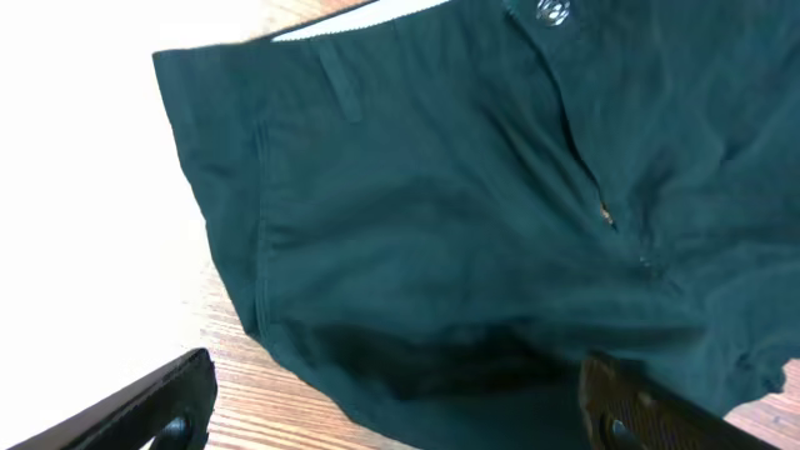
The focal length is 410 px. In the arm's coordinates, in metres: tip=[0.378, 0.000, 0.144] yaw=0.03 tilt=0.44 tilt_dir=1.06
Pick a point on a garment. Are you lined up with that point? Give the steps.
Garment: at (493, 179)
Going straight down, the gripper lands at: (338, 260)
Error right in the picture ≈ 0.101 m
Error up in the picture ≈ 0.050 m
Picture right, in the arm's axes = (cos(yaw), sin(yaw)) = (cos(0.03), sin(0.03)) = (1.000, 0.030)
Picture up, in the arm's axes = (-sin(yaw), cos(yaw)) = (-0.030, 1.000)
Move = error right · picture right + error up · picture up = 0.101 · (1.000, 0.030) + 0.050 · (-0.030, 1.000) = (0.100, 0.053) m
New position = tip + move = (0.378, 0.000) + (0.100, 0.053) = (0.478, 0.053) m
Length of the move = √(0.100² + 0.053²) = 0.113 m
Lined up (within 0.02 m)? 0.113 ≥ 0.02, so no
